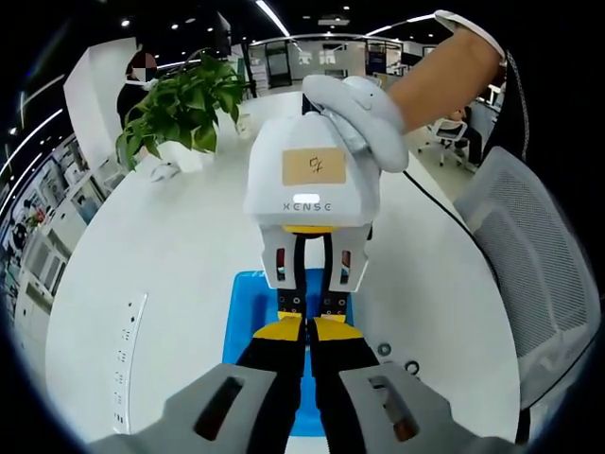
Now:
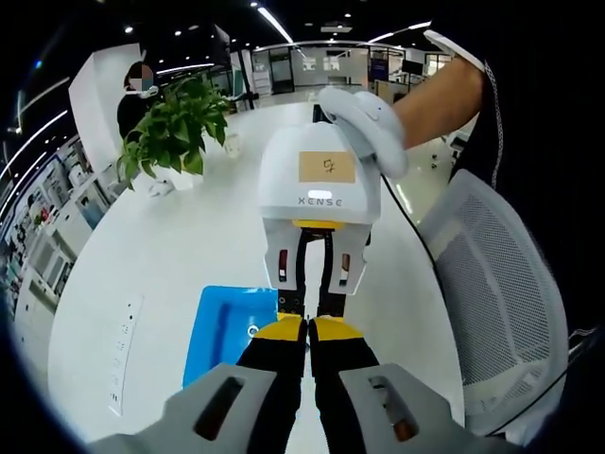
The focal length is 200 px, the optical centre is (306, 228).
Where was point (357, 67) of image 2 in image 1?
[354, 60]
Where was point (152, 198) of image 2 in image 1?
[155, 183]
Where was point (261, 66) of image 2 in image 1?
[257, 60]
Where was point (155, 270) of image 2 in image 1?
[161, 260]
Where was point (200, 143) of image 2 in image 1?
[214, 117]
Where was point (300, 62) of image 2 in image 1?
[296, 56]
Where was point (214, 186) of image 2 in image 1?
[225, 168]
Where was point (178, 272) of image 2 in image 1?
[191, 261]
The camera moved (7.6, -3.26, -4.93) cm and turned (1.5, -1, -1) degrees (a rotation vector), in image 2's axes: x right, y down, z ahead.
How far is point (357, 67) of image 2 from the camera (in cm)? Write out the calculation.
Same point in image 1: (354, 60)
Lens distortion: too large to triangulate
Estimated depth ≈ 400.2 cm
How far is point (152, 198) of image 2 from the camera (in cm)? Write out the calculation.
Same point in image 1: (155, 183)
Lens distortion: too large to triangulate
Estimated depth ≈ 57.7 cm
